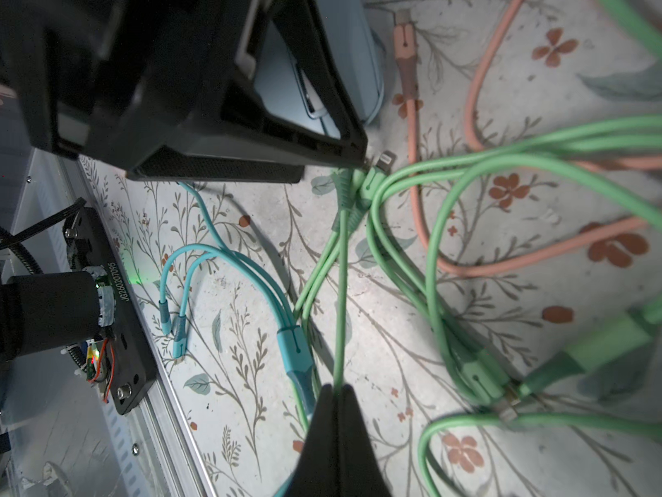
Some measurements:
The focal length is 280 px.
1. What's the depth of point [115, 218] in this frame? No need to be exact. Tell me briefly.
The camera is 28 cm from point [115, 218].
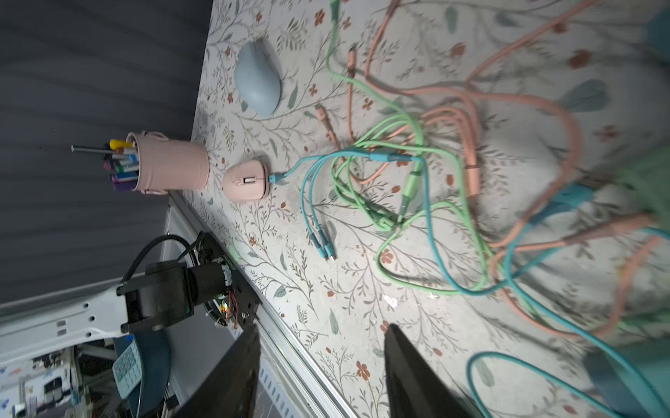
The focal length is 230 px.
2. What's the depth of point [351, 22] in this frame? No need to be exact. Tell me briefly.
The camera is 26 cm from point [351, 22].
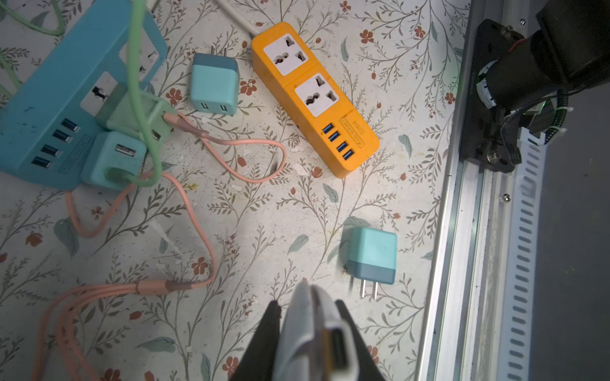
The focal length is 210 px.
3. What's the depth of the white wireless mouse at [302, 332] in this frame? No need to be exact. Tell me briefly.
The camera is 7 cm from the white wireless mouse at [302, 332].
